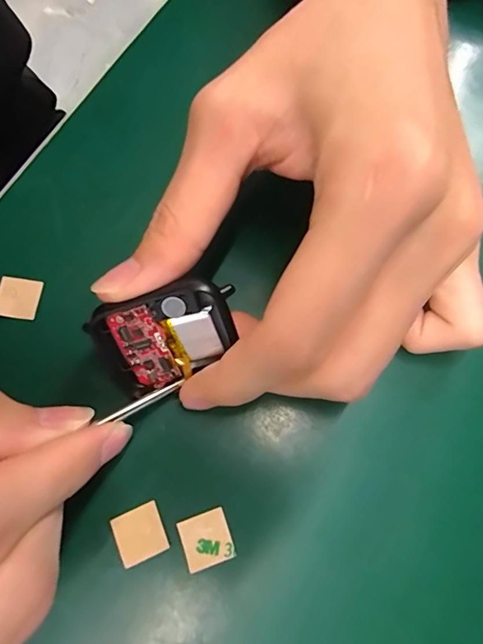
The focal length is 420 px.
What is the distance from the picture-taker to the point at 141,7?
4.281 ft

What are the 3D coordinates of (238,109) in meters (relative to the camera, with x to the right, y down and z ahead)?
(-0.001, -0.059, 0.117)

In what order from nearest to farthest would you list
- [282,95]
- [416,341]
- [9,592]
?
[9,592], [282,95], [416,341]

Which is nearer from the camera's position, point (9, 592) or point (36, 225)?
point (9, 592)

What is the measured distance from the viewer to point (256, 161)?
0.12 meters

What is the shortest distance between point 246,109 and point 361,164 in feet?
0.14

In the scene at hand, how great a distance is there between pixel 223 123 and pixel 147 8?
1.56 meters

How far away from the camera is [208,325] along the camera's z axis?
13.2 centimetres

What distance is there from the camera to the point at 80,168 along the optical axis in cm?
17.4

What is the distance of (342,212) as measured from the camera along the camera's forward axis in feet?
0.31

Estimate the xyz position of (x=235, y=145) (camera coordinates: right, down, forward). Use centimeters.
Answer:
(-0.2, -5.1, 12.0)

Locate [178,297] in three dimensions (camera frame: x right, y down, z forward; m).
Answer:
(-0.019, -0.007, 0.124)

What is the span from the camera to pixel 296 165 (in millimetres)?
118

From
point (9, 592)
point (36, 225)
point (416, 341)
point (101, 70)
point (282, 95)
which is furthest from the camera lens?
point (101, 70)

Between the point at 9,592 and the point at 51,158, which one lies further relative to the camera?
the point at 51,158

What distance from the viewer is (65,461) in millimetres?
110

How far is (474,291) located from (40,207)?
16.6 cm

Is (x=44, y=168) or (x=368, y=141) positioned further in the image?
(x=44, y=168)

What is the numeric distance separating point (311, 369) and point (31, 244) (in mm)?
124

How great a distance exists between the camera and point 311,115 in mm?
111

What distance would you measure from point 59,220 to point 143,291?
7.1 cm

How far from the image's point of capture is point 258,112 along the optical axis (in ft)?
0.38

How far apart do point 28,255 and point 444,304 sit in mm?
154
